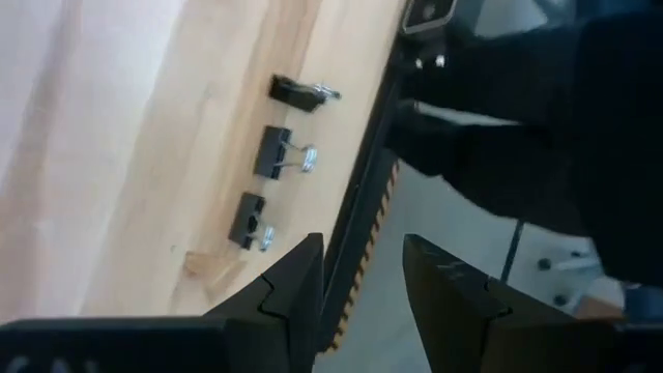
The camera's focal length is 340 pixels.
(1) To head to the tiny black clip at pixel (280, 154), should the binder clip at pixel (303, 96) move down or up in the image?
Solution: down
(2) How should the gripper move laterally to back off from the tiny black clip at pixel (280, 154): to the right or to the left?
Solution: right
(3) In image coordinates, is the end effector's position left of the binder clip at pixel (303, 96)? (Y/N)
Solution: N
